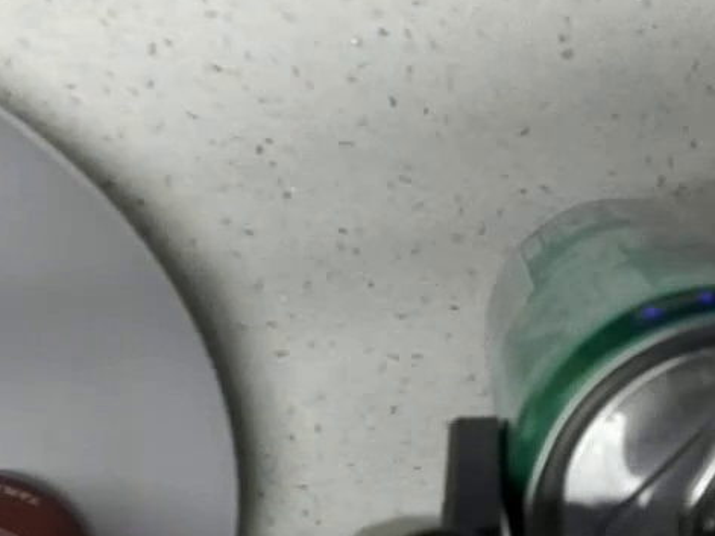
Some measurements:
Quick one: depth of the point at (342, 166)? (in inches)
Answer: Close to 12.3 in.
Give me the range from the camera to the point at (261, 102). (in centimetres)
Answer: Its depth is about 30.7 cm.
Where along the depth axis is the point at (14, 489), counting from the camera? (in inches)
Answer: The depth is 13.1 in.
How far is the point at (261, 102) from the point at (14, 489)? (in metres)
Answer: I'd say 0.134 m.
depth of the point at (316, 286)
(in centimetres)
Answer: About 32.3 cm.
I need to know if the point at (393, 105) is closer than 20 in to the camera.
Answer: yes
